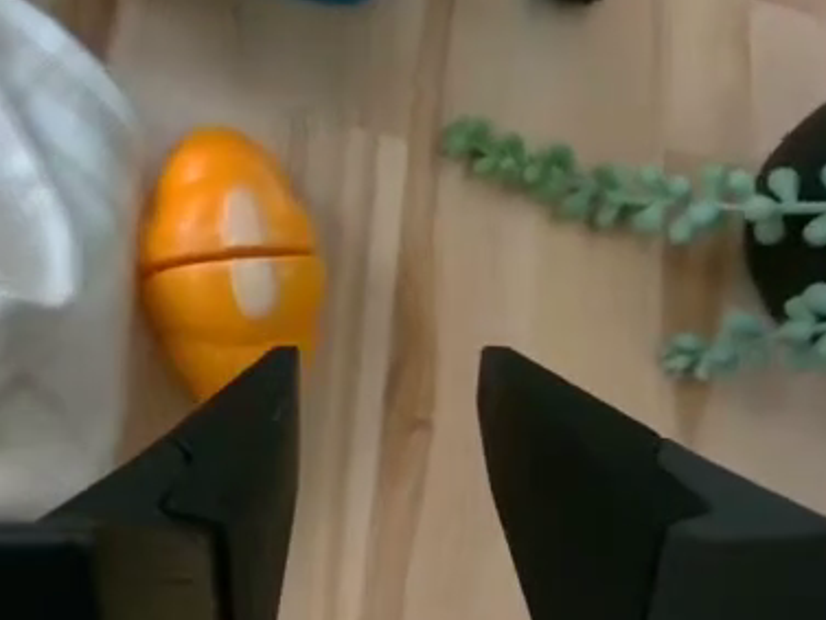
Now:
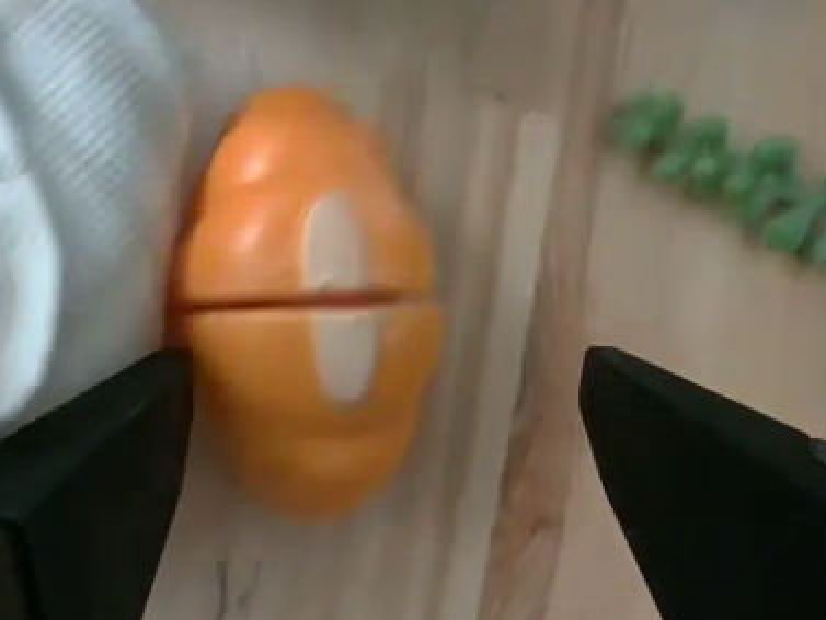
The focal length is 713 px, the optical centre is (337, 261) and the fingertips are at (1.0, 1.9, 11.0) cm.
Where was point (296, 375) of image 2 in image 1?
[224, 303]
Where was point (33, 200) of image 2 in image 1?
[53, 197]
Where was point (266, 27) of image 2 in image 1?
[193, 85]
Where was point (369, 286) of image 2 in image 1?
[268, 243]
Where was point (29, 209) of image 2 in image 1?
[51, 202]
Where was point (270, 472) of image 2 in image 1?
[214, 373]
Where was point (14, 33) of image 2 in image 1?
[32, 99]
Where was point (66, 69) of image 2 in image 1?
[66, 119]
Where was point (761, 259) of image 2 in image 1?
[562, 228]
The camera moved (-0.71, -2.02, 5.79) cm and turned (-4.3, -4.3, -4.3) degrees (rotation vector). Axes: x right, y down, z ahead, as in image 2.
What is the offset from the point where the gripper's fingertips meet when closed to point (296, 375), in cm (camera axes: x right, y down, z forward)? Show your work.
In image 1: (224, 303)
Lens distortion: small
Without the rotation = (224, 303) rotated by (4.3, 4.3, 4.3) degrees = (278, 243)
Parallax in y = 243 - 375 = -132 px
Pixels from centre = 243 - 261 = -18 px
Depth = (focal length * move down - pixels from centre * move ahead) / parallax = (713 * (-2.02) - (-18) * 5.79) / (-132) = (-1440.26 - (-104.22)) / (-132) = -1336.04 / (-132) = 10.1 cm
Right of the camera = (x - centre x) * depth / focal length = (296 - 337) * 10.1 / 713 = -0.6 cm
Down from the camera = (y - centre y) * depth / focal length = (375 - 261) * 10.1 / 713 = 1.6 cm
Offset = (right, down, depth) - fingertips = (-0.6, 1.6, 10.1) - (1.0, 1.9, 11.0) = (-1.6, -0.3, -0.9) cm
Between the fingers? yes
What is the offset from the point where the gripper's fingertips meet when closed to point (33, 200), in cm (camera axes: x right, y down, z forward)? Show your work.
In image 1: (53, 197)
Lens distortion: small
Without the rotation = (53, 197) rotated by (4.3, 4.3, 4.3) degrees = (118, 126)
Parallax in x = 118 - 33 = 85 px
Pixels from centre = 118 - 337 = -219 px
Depth = (focal length * move right - pixels from centre * move ahead) / parallax = (713 * (-0.71) - (-219) * 5.79) / 85 = (-506.23 - (-1268.01)) / 85 = 761.78 / 85 = 9.0 cm
Right of the camera = (x - centre x) * depth / focal length = (33 - 337) * 9.0 / 713 = -3.8 cm
Down from the camera = (y - centre y) * depth / focal length = (200 - 261) * 9.0 / 713 = -0.8 cm
Offset = (right, down, depth) - fingertips = (-3.8, -0.8, 9.0) - (1.0, 1.9, 11.0) = (-4.8, -2.7, -2.0) cm
Between the fingers? no
